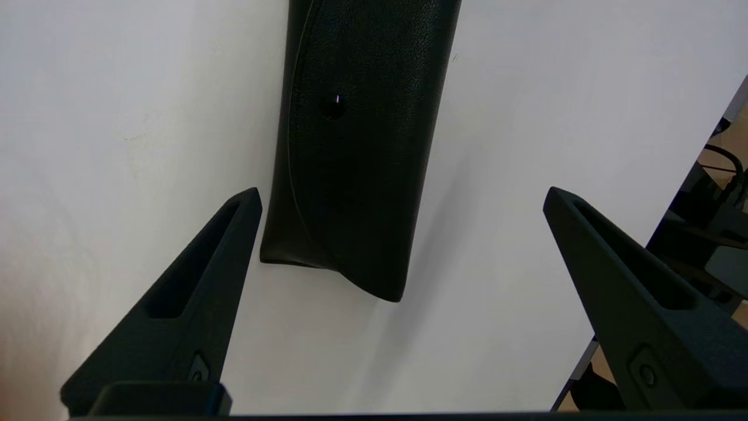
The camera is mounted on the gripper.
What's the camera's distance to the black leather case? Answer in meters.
From the viewpoint of this photo, the black leather case is 0.144 metres away.
